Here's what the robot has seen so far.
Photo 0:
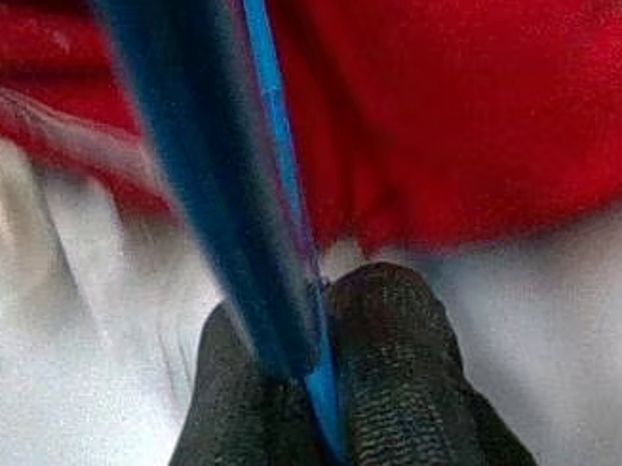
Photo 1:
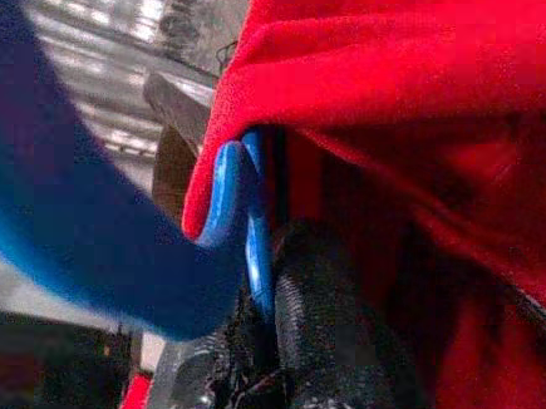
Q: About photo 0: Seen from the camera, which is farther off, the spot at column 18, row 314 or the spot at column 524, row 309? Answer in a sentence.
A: The spot at column 18, row 314 is deeper.
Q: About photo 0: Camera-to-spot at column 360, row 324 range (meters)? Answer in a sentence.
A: It's about 0.077 m away.
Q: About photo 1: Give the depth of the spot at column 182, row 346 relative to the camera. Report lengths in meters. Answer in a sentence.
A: It's 0.065 m away.
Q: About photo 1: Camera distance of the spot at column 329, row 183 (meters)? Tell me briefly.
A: Maybe 0.114 m.
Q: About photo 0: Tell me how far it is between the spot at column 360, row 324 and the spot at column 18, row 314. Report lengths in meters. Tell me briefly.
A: About 0.225 m apart.
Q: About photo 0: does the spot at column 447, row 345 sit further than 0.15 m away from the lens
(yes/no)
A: No.
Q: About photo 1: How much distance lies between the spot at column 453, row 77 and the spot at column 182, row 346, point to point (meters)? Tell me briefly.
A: Around 0.056 m, point to point.
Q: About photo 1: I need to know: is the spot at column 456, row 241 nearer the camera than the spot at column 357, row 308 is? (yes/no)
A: No.
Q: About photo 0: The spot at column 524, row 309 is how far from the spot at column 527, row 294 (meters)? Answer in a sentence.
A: I get 0.005 m.
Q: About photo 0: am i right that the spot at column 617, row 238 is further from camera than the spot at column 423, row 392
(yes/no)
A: Yes.
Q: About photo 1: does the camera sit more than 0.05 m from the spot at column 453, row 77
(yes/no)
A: Yes.
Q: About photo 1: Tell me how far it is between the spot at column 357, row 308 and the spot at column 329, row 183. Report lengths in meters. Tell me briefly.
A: Just about 0.049 m.
